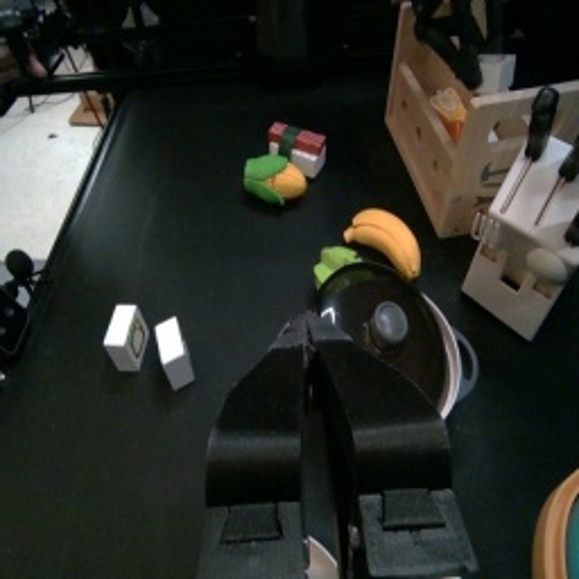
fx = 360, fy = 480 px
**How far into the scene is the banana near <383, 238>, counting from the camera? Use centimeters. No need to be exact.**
40cm

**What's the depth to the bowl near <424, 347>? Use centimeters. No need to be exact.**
31cm

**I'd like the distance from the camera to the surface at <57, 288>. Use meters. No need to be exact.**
0.41m

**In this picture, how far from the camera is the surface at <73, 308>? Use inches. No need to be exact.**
16in

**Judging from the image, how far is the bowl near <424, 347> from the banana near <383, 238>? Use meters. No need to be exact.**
0.12m

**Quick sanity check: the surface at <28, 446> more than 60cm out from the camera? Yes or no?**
No

